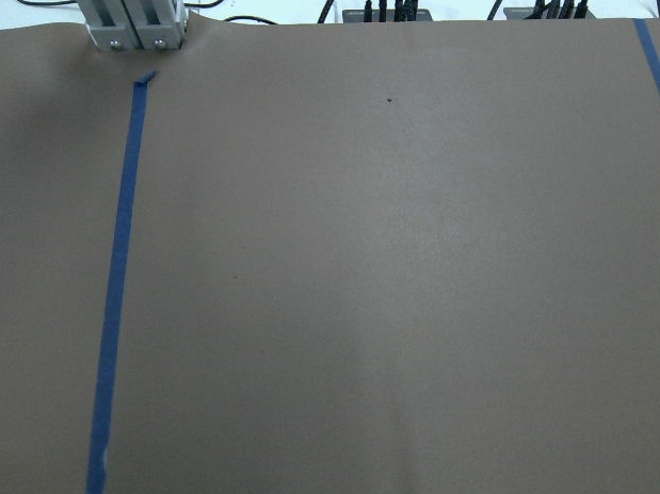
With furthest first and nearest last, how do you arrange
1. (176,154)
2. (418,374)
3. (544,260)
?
(176,154), (544,260), (418,374)

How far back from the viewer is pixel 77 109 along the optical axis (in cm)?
36.1

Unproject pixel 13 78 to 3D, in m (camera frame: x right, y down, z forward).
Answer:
(-0.238, -0.127, 0.371)

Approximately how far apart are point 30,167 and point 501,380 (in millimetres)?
340

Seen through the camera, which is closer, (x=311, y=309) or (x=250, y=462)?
(x=250, y=462)

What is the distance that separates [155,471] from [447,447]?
0.161m

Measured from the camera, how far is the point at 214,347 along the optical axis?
295 millimetres

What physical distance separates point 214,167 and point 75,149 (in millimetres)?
100

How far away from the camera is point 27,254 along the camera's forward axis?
0.316 meters

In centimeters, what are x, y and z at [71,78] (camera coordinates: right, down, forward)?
(-19.4, -12.7, 37.2)

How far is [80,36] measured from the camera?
388 mm

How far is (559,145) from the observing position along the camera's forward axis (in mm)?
359

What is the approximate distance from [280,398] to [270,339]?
0.036 metres

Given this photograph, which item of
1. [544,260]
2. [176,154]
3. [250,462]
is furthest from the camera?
[176,154]

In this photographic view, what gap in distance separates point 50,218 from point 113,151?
6.2 cm

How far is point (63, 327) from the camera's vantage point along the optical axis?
0.298 m

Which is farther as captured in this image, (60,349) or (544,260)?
(544,260)

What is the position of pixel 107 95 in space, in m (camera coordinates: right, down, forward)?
(-0.165, -0.113, 0.367)

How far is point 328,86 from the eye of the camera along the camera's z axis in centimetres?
37.5

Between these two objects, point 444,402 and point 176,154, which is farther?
point 176,154

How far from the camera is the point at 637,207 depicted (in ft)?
1.115

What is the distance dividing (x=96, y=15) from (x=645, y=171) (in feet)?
1.342

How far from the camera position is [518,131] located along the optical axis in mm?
363
